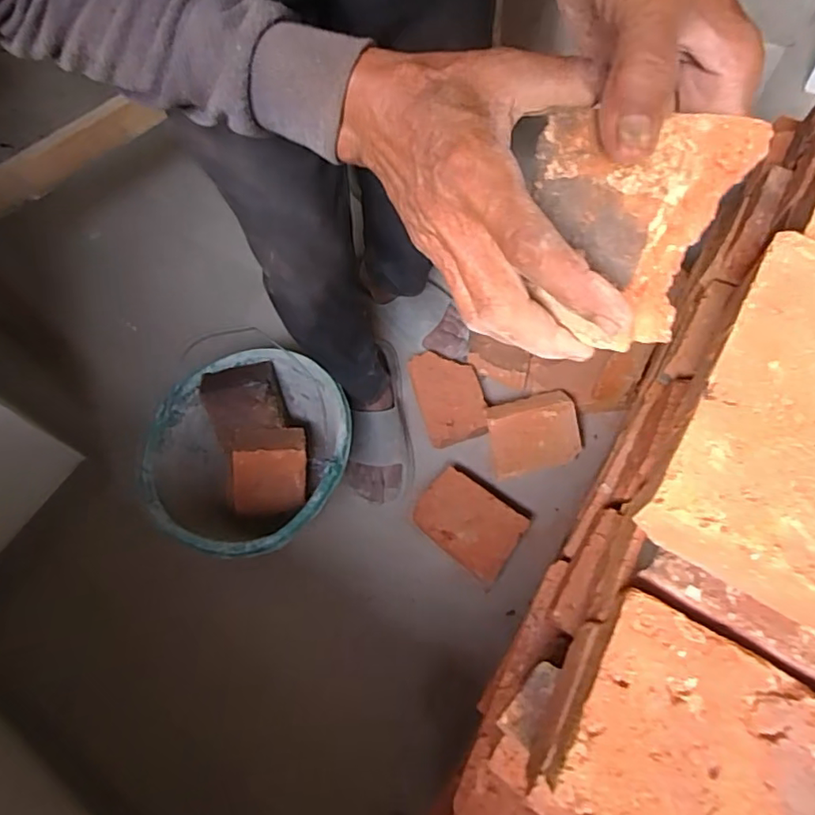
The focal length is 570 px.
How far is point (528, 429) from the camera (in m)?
0.84
